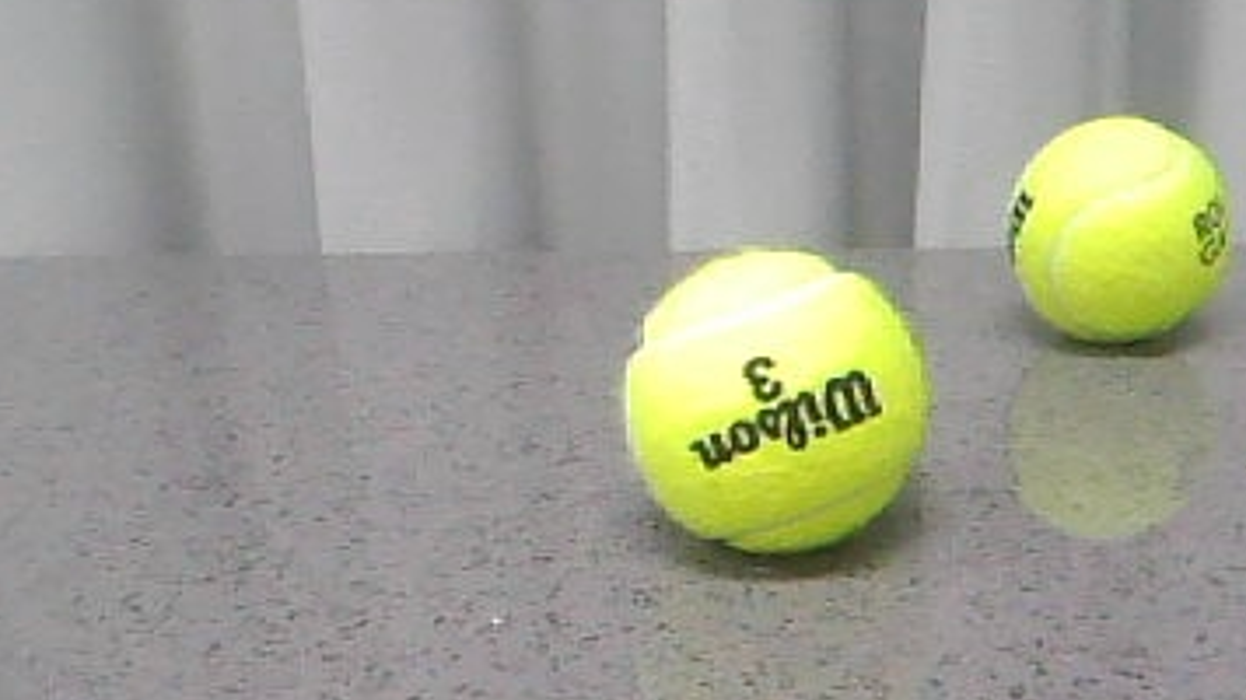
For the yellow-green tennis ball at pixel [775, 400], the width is 3 inches.
